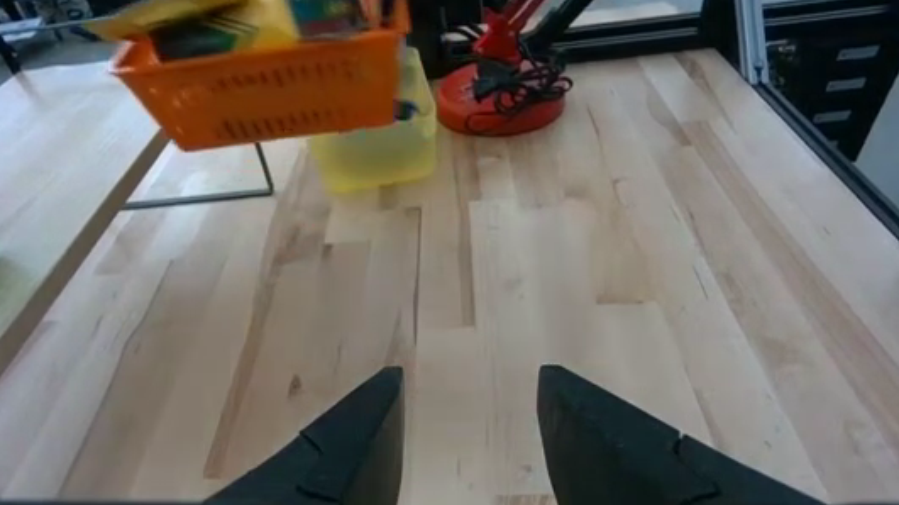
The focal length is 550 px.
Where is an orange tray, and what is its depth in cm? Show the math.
Location: (308, 88)
Edge pixels: (144, 103), (397, 57)
Span in the image = √((397 - 144)² + (103 - 57)²) = 257 px
Physical span ≈ 14.0 cm
Depth = focal length × physical span / span in the image = 550 × 14.0 / 257 = 30.0 cm
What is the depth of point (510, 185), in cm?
52.3
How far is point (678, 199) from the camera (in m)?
0.48
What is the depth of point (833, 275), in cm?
39.4
